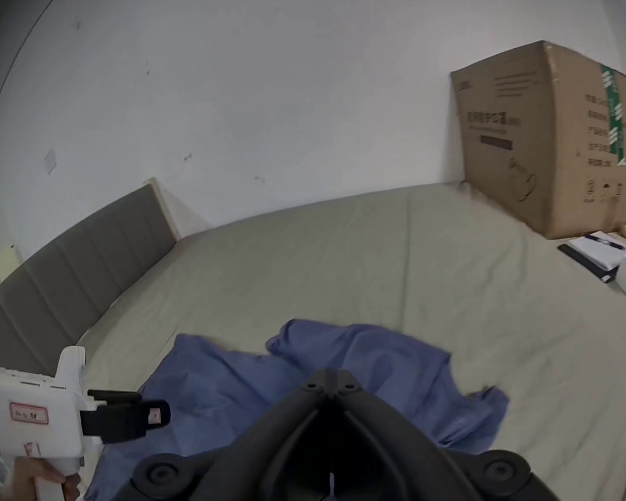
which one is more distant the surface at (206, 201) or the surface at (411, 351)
The surface at (206, 201).

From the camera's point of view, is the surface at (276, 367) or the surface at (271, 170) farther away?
The surface at (271, 170).

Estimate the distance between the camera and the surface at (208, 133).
99.7 cm.

